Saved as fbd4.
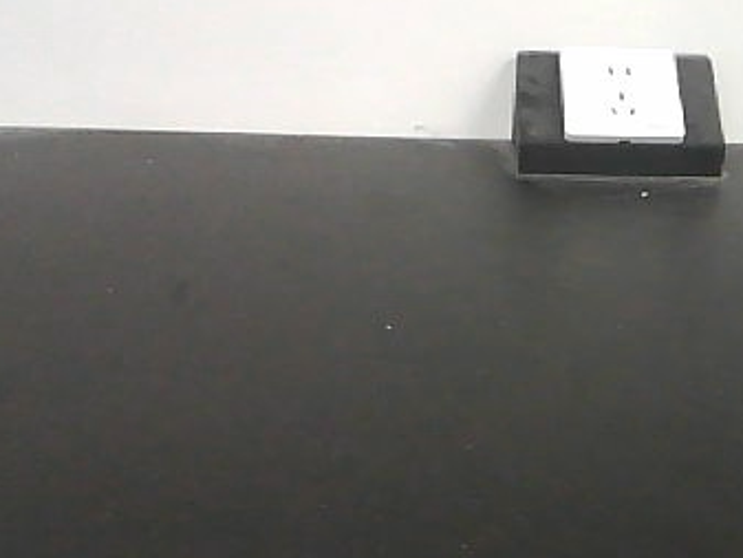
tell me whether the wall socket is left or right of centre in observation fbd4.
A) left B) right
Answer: B
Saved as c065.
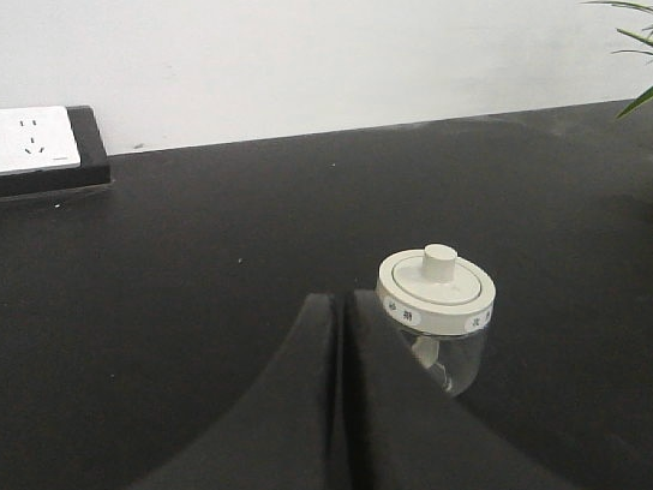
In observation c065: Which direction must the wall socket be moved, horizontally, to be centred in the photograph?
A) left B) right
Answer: B
